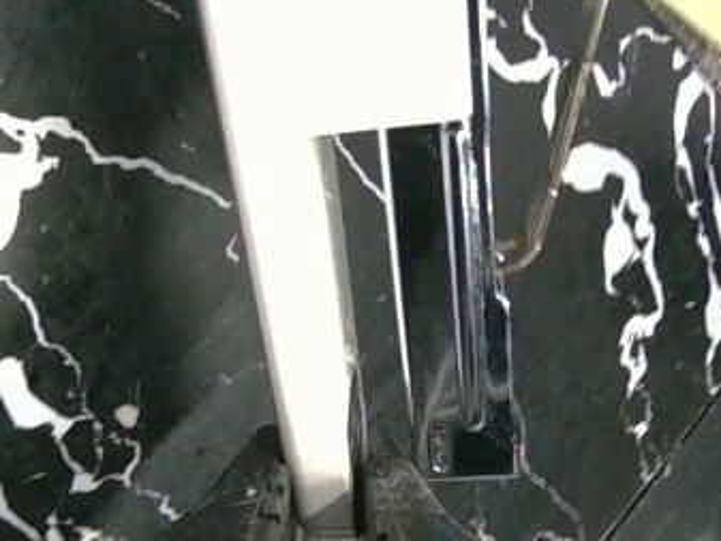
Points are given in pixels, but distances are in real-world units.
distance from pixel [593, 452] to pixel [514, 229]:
8 cm
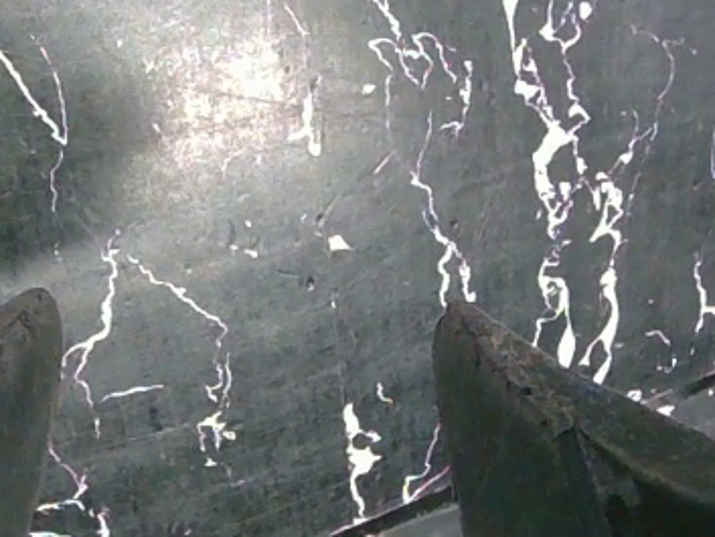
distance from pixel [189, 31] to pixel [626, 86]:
14 cm
